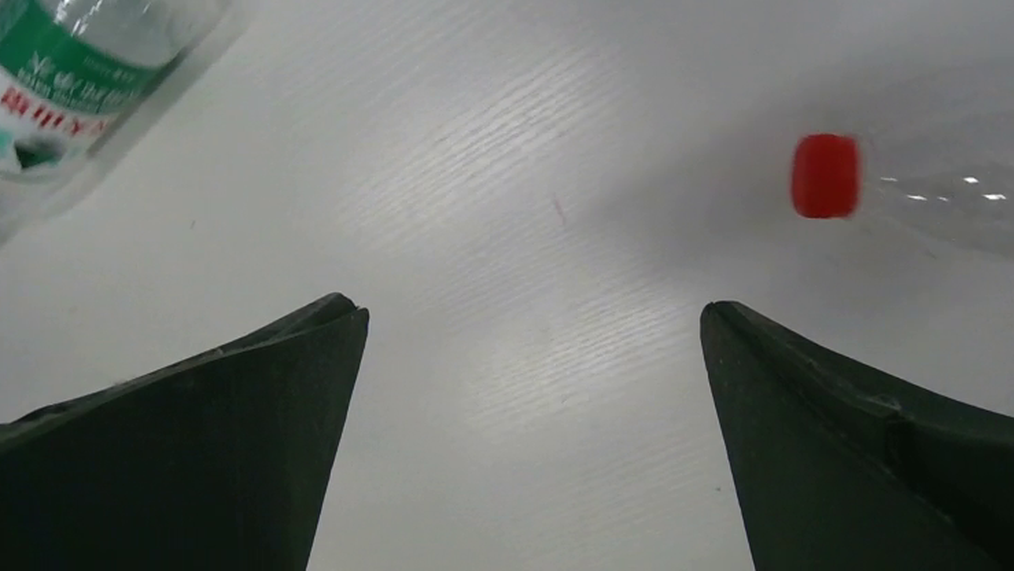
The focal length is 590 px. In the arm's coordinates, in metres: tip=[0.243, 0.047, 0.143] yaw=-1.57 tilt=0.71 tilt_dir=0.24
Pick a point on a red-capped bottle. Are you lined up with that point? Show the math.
Red-capped bottle: at (979, 180)
Where the gripper would land if lowered straight down: (593, 223)
Offset right in the image ~ 0.162 m
Offset up in the image ~ 0.024 m
Image right, in the arm's axes = (cos(yaw), sin(yaw)) = (cos(-1.57), sin(-1.57)) = (0.001, -1.000)
Image up, in the arm's axes = (-sin(yaw), cos(yaw)) = (1.000, 0.001)
Move = offset right * image right + offset up * image up = 0.162 * (0.001, -1.000) + 0.024 * (1.000, 0.001) = (0.024, -0.162) m
New position = tip + move = (0.243, 0.047) + (0.024, -0.162) = (0.267, -0.115) m
Length of the move = sqrt(0.024**2 + (-0.162)**2) = 0.164 m
Lined up (within 0.02 m)? 0.164 >= 0.02, so no
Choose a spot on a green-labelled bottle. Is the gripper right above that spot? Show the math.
Green-labelled bottle: at (73, 50)
Where the gripper would land if lowered straight down: (593, 223)
Offset right in the image ~ -0.222 m
Offset up in the image ~ 0.077 m
Image right, in the arm's axes = (cos(yaw), sin(yaw)) = (cos(-1.57), sin(-1.57)) = (0.001, -1.000)
Image up, in the arm's axes = (-sin(yaw), cos(yaw)) = (1.000, 0.001)
Move = offset right * image right + offset up * image up = -0.222 * (0.001, -1.000) + 0.077 * (1.000, 0.001) = (0.077, 0.222) m
New position = tip + move = (0.243, 0.047) + (0.077, 0.222) = (0.320, 0.269) m
Length of the move = sqrt(0.077**2 + 0.222**2) = 0.235 m
Lined up (within 0.02 m)? 0.235 >= 0.02, so no
